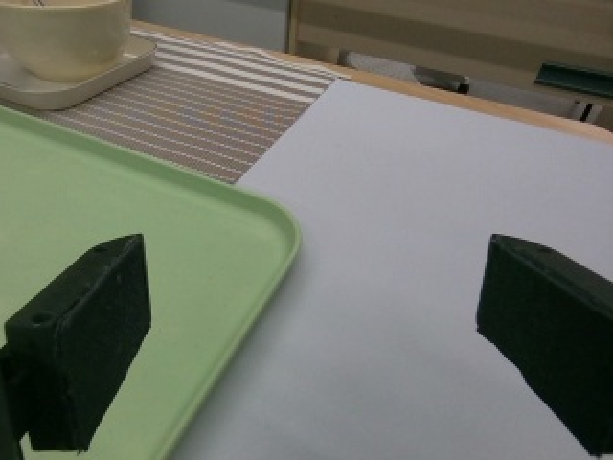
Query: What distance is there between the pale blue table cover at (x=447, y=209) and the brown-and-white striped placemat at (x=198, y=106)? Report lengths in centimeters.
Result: 21.2 cm
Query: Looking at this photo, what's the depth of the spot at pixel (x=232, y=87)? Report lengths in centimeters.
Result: 37.6 cm
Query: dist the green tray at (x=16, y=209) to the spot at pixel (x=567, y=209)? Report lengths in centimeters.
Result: 33.6 cm
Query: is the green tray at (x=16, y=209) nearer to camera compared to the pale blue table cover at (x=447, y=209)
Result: yes
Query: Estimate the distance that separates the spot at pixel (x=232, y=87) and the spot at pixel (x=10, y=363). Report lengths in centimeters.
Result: 35.1 cm
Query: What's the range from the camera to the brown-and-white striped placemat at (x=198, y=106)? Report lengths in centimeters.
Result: 34.0 cm
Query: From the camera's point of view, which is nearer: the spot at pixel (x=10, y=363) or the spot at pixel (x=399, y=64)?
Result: the spot at pixel (x=10, y=363)
